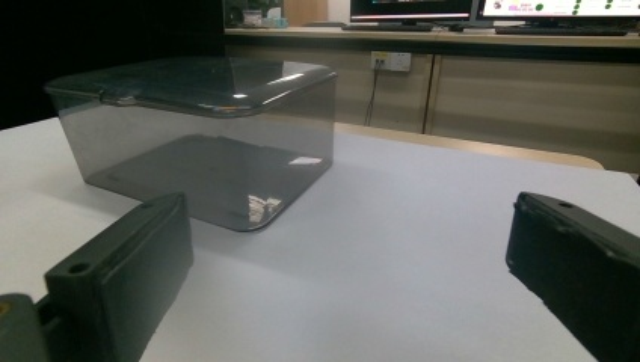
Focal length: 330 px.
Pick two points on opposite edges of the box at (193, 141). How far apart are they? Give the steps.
Physical size ≈ 25.6 cm
Endpoints: (67, 135), (333, 149)
Size in the image = √((333 - 67)² + (149 - 135)²) = 266 px
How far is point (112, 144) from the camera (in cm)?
28.3
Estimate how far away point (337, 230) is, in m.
0.262
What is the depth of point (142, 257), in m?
0.068
